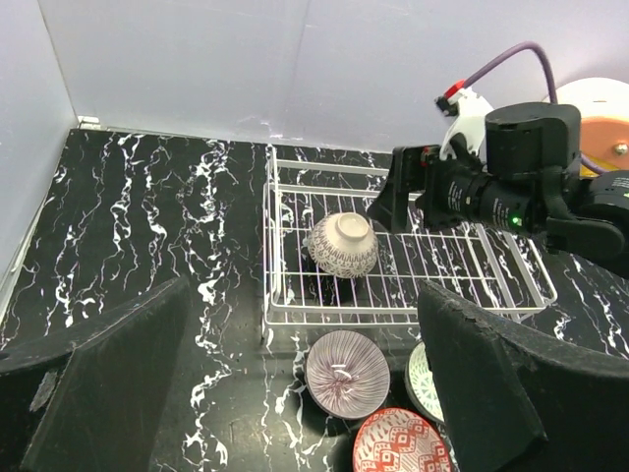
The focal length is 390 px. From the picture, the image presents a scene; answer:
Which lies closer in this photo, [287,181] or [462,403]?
[462,403]

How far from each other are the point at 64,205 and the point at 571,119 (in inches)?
26.63

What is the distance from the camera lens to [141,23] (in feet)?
2.026

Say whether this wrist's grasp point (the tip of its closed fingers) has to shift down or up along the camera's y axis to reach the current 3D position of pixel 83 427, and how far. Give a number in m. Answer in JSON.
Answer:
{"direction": "down", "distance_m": 0.020}

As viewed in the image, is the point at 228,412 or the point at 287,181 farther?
the point at 287,181

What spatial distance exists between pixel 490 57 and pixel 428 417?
2.142 ft

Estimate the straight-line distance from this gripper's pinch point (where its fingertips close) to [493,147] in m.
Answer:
0.279

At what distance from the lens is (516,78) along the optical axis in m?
0.767

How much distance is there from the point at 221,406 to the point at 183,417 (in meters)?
0.047

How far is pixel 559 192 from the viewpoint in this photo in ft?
1.054

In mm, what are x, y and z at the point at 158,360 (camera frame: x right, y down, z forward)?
(-46, 38, 119)

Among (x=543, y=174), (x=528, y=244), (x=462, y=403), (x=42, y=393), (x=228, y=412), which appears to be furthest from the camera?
(x=528, y=244)

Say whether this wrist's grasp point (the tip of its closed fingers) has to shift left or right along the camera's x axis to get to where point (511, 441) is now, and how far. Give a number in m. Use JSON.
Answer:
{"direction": "right", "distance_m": 0.045}

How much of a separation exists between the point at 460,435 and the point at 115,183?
683 mm

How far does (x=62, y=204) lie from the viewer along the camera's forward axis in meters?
0.611

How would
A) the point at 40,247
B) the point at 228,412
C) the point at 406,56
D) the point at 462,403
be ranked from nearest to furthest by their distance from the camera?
the point at 462,403, the point at 228,412, the point at 40,247, the point at 406,56

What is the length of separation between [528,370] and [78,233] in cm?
64.7

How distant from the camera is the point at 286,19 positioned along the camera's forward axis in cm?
63.8

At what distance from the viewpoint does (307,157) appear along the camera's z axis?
0.802m

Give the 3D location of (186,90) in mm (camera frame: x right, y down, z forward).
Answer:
(-226, -276, 715)

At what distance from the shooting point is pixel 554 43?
0.718 metres

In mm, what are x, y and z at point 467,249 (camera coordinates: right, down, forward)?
(309, 20, 740)

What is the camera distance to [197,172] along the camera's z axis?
71.3 cm

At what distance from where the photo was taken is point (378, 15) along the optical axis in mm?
648

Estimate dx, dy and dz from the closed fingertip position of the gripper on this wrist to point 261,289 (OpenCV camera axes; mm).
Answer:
(-68, 59, 447)

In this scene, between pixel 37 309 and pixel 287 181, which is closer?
pixel 37 309

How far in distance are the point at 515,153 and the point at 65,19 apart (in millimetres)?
683
